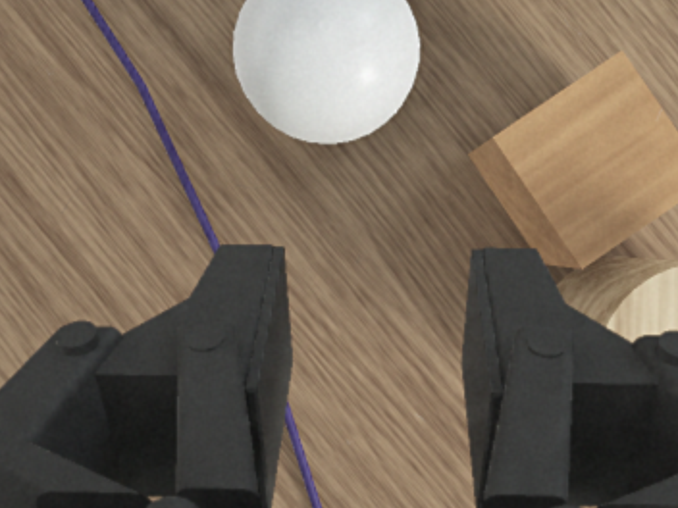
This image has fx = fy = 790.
- Say the depth of the block @ (590, 166). [cm] Tell me briefly.
- The camera sees the block @ (590, 166) at a depth of 22.3 cm.
- Assess if the surface at (293, 181) is at a larger distance from the camera than the ball @ (326, 49). (yes/no)
- yes
- Depth to the surface at (378, 447), please. [cm] Tell me briefly.
- The surface at (378, 447) has a depth from the camera of 27.0 cm.
